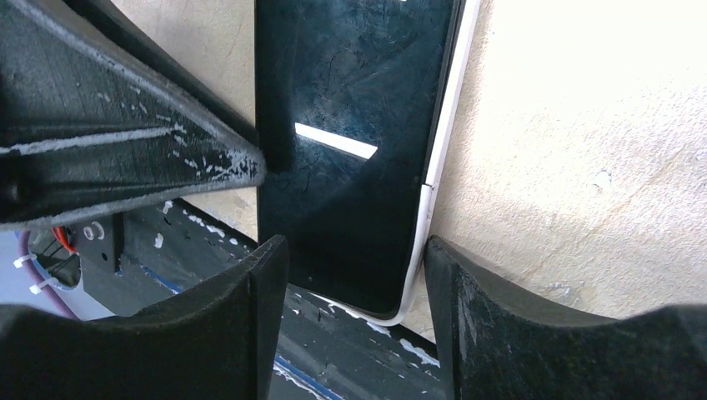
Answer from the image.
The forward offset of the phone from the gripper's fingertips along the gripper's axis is 1.5 inches.
